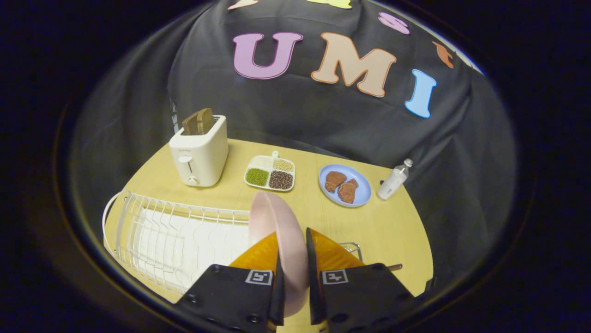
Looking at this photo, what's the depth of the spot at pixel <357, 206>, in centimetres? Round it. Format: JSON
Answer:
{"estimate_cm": 44}
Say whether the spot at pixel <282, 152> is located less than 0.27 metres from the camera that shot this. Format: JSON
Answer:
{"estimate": false}
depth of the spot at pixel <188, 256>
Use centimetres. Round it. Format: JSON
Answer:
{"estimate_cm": 22}
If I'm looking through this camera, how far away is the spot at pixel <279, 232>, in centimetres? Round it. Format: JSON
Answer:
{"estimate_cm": 11}
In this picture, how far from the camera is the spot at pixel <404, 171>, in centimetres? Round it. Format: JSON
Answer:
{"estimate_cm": 42}
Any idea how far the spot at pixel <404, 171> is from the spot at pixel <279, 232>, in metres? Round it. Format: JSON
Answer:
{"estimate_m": 0.48}
